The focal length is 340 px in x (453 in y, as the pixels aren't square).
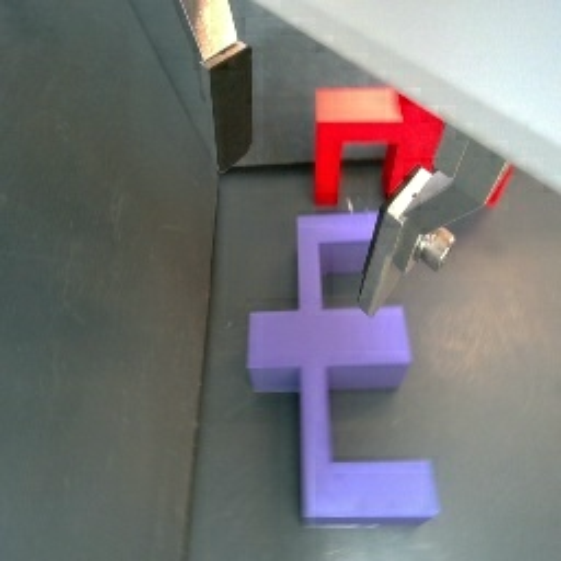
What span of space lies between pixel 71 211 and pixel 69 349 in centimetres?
6.5

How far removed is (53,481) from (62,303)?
0.222 ft

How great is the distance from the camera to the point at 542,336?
24.0 centimetres

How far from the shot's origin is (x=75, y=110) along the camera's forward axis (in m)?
0.229

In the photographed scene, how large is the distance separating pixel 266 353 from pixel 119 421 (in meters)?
0.088

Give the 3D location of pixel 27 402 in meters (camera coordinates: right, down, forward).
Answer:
(-0.116, 0.042, 0.160)

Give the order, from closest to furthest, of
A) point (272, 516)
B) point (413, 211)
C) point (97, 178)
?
point (413, 211) < point (272, 516) < point (97, 178)

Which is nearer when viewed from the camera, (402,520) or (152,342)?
(402,520)

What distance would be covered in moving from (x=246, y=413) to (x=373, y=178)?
197mm

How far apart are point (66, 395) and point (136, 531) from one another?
0.064 metres

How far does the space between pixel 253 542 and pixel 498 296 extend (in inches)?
8.54

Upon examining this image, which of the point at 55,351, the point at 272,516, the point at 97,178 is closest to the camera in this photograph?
the point at 55,351

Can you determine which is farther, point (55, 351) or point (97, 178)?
point (97, 178)

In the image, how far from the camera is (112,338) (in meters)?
0.200

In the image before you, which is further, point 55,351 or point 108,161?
point 108,161

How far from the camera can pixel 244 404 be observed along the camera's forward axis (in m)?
0.234

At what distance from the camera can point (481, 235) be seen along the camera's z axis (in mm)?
281

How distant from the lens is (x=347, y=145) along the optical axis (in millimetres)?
316

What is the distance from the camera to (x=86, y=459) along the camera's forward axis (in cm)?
17.0

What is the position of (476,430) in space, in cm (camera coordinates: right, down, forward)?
(12.9, 7.0, 21.6)

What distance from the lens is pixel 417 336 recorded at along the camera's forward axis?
0.808 feet

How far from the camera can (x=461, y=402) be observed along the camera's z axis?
22.4 cm

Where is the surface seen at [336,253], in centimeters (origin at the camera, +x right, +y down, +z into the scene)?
(4.7, -1.7, 25.8)
